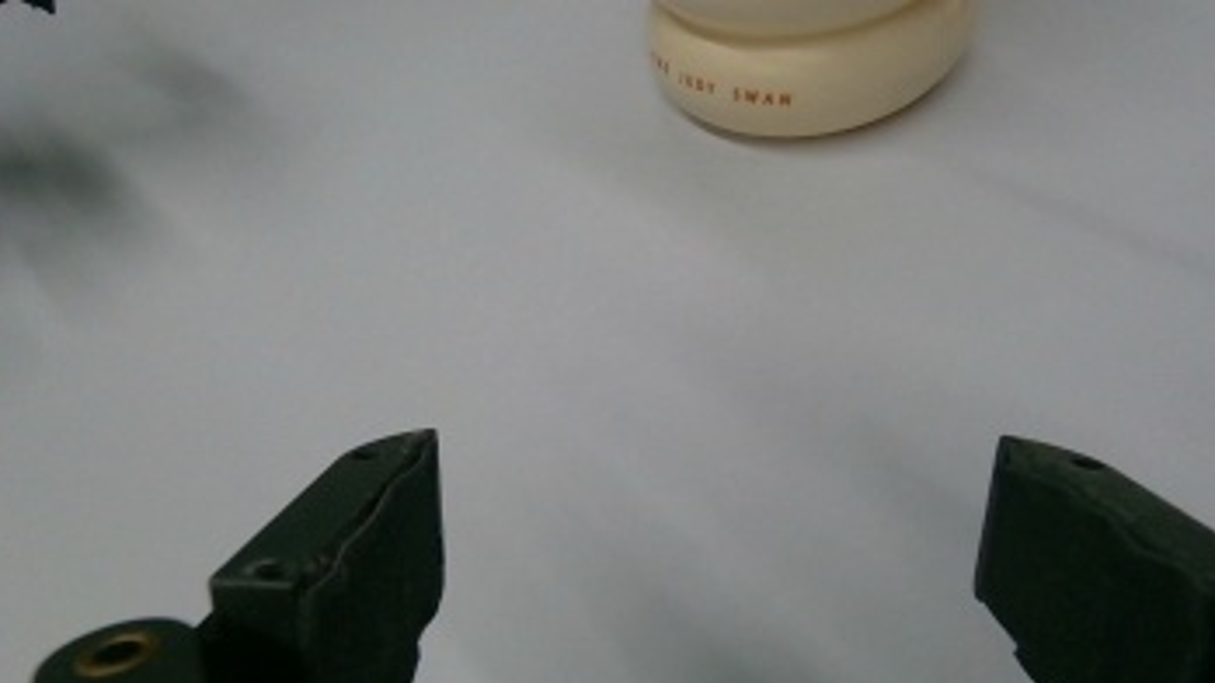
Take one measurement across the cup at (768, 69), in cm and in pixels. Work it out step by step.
True size ≈ 8.7 cm
Edges: (656, 69), (952, 69)
Size in the image = 952 - 656 = 296 px
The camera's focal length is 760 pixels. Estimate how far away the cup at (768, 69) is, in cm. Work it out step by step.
Distance = focal length × true size / size in the image = 760 × 8.7 / 296 = 22.3 cm
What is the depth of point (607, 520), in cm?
17.0
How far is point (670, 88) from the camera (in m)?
0.24
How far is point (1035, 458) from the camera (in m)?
0.09
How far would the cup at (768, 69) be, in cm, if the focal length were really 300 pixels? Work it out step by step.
Distance = focal length × true size / size in the image = 300 × 8.7 / 296 = 8.8 cm
